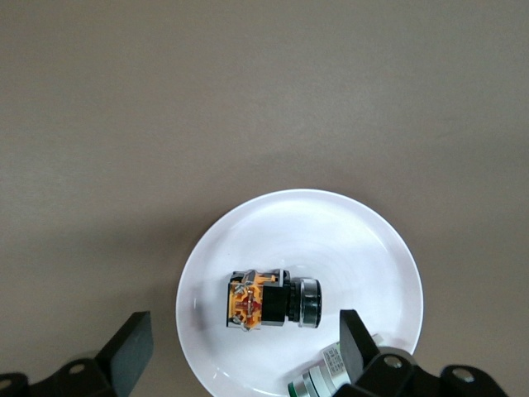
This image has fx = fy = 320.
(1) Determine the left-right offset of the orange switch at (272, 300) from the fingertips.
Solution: right by 1.6 centimetres
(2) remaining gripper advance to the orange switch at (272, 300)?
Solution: 5.7 centimetres
